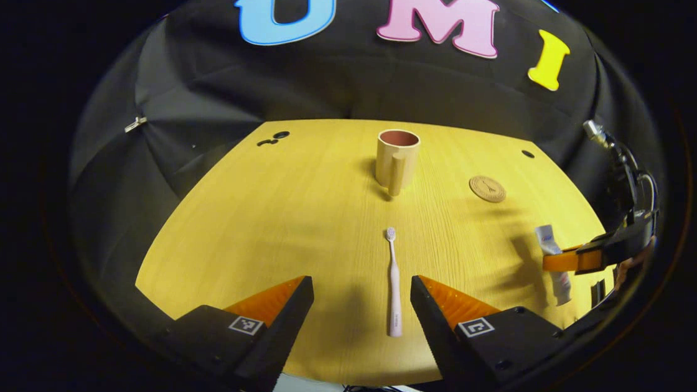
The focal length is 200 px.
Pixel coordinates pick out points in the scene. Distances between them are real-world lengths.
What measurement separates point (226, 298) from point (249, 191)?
0.761 ft

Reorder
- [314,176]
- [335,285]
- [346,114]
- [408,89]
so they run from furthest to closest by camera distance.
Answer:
[346,114] > [408,89] > [314,176] > [335,285]

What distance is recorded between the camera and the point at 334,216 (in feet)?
1.020

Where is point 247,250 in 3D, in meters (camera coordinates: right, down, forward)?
(-0.151, 0.092, 0.261)

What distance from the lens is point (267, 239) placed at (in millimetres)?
277

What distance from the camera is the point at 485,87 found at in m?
0.397

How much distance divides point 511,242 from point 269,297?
0.344 meters

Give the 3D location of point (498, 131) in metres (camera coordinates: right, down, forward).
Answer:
(0.521, -0.258, 0.521)

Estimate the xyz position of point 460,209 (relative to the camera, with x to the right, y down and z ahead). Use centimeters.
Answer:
(19.5, 2.8, 30.8)

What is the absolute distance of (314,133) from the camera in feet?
1.794

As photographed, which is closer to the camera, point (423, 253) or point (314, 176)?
point (423, 253)

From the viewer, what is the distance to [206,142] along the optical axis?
0.540m

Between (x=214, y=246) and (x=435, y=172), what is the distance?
1.472 feet

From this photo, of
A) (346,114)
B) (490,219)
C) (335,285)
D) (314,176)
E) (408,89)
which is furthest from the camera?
(346,114)

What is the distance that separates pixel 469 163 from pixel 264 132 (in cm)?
60.3

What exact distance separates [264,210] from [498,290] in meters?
0.392

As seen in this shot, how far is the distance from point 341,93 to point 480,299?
630mm

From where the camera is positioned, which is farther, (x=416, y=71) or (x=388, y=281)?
(x=416, y=71)

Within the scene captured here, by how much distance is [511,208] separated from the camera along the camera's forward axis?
29.5 cm

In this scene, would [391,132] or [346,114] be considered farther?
[346,114]

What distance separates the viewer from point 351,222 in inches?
11.85

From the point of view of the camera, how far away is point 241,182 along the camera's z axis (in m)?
0.382

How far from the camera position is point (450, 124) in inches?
22.07
